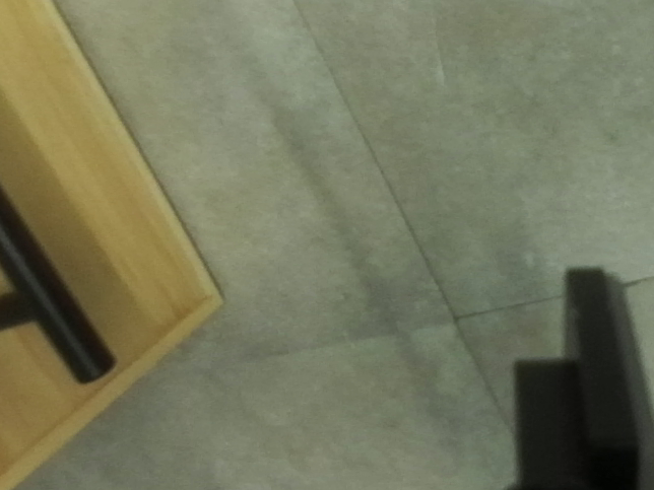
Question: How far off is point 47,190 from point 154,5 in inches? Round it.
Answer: Going straight from point 154,5 to point 47,190 covers 3 in.

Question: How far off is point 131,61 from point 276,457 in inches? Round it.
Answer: Going straight from point 276,457 to point 131,61 covers 7 in.

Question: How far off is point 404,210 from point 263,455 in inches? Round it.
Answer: Going straight from point 263,455 to point 404,210 covers 6 in.

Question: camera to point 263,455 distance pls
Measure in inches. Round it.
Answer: Point 263,455 is at a depth of 18 in.

